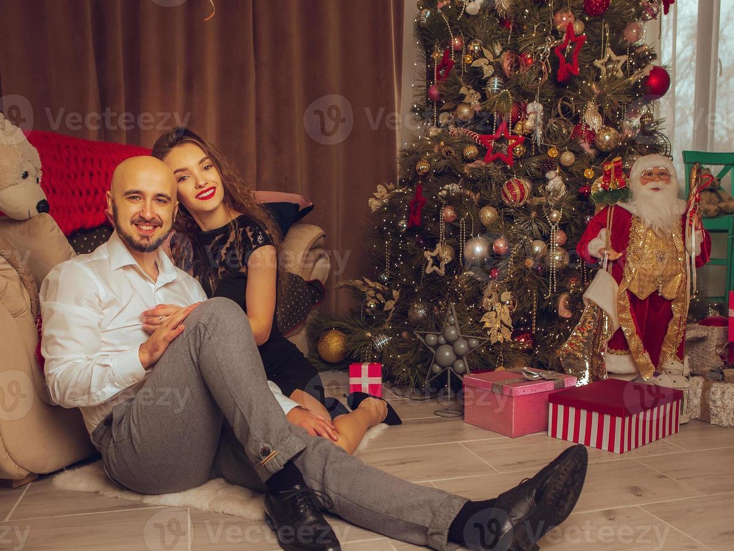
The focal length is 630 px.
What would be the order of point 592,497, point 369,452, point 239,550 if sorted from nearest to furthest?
point 239,550 < point 592,497 < point 369,452

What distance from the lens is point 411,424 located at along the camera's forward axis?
2069mm

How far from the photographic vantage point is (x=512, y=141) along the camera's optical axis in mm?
2453

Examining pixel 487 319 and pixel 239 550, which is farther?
pixel 487 319

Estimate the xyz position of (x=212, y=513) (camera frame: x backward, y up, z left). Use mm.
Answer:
(-1395, -531, 344)

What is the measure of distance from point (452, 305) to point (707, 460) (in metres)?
0.92

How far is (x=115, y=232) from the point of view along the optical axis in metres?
1.39

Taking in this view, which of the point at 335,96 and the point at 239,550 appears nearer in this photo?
the point at 239,550

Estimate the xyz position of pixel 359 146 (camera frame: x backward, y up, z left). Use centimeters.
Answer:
(-343, 70, 4)

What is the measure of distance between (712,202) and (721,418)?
1.83 m

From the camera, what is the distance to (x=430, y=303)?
2.67m

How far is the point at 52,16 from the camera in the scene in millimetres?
2682

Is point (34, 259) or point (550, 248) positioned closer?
point (34, 259)

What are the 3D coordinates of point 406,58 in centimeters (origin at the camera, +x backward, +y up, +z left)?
(-353, 122, -22)

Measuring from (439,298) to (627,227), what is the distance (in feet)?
2.67

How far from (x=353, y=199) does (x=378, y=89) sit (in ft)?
2.02

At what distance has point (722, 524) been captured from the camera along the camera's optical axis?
133 cm

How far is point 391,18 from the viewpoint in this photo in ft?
11.1

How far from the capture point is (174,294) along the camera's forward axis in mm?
1474

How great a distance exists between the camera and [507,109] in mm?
2457

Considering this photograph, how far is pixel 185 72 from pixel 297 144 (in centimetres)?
63

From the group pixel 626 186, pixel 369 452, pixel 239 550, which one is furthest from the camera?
pixel 626 186

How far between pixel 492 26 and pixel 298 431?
191cm
